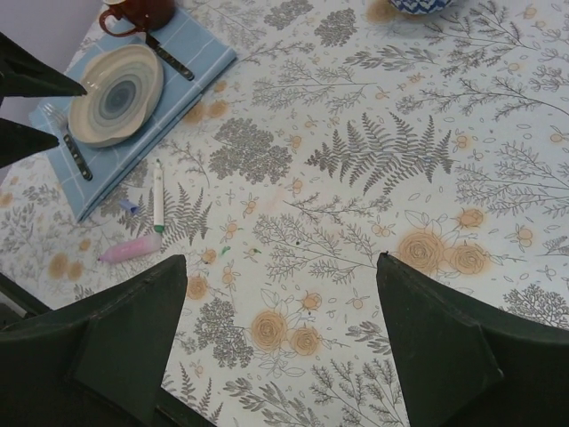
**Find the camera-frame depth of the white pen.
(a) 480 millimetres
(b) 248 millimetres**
a

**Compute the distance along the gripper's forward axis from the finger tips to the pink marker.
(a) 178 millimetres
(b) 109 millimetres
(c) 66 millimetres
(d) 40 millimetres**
a

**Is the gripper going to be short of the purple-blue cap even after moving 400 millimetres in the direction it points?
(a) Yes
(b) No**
b

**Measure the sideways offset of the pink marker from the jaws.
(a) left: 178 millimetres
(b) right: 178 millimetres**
a

